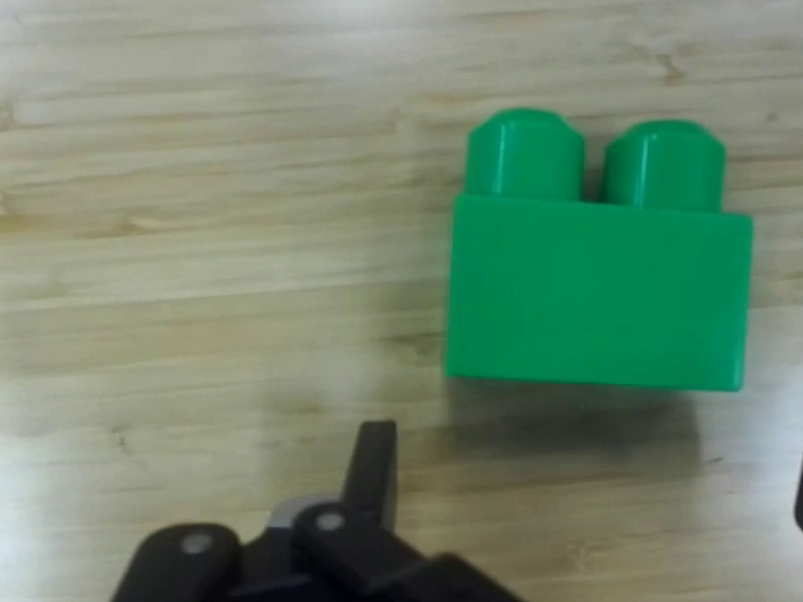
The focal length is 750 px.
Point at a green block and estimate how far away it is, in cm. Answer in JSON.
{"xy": [597, 284], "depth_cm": 15.5}
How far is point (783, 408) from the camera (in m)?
0.192
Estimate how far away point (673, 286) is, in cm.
15.6
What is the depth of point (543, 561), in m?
0.191
